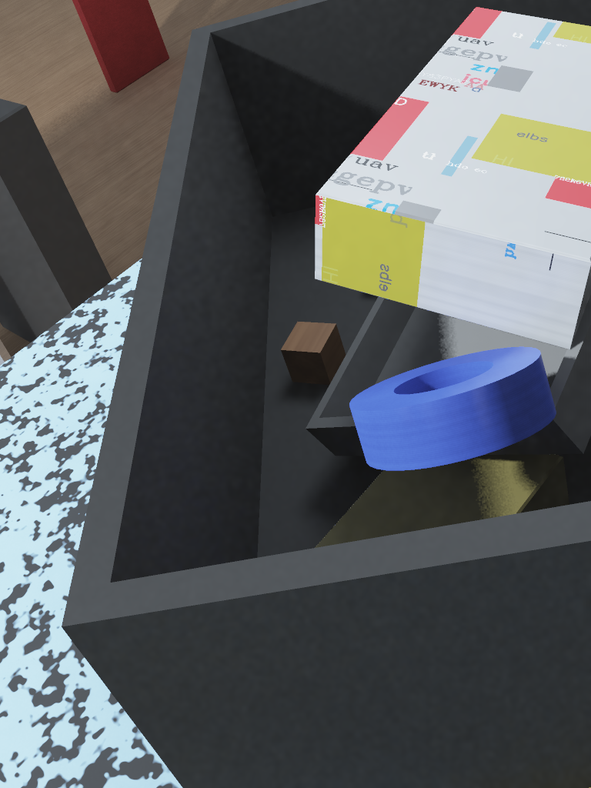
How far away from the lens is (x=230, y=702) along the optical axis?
264 mm

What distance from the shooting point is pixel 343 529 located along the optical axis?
0.350 metres

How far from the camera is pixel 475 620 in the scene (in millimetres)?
237

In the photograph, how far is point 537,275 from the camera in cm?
30.4

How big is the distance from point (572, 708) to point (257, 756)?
91mm

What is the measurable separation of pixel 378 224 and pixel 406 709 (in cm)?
15.3

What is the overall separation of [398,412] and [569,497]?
0.127 meters

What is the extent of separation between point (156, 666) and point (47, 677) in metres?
0.154

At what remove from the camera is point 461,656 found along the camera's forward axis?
0.248m

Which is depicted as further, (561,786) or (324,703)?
(561,786)

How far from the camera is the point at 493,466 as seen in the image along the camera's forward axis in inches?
13.86

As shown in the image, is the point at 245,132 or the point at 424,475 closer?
the point at 424,475

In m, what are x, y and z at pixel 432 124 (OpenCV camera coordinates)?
(0.051, -0.099, 0.356)

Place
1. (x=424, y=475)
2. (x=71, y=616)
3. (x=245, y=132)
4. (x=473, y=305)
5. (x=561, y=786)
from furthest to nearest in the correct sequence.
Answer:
(x=245, y=132) > (x=424, y=475) > (x=473, y=305) > (x=561, y=786) > (x=71, y=616)

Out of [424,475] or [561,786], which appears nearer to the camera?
[561,786]

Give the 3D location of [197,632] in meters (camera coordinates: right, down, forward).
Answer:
(-0.025, 0.060, 0.241)

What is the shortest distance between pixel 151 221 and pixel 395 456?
15.4cm

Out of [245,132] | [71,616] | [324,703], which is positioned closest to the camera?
[71,616]

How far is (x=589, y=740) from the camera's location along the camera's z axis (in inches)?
10.87

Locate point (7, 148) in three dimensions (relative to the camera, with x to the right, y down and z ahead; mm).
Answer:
(-444, -377, 1486)

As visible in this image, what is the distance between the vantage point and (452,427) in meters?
0.274

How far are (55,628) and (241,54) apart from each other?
0.312 metres

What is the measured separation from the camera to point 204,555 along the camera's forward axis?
32.6 centimetres
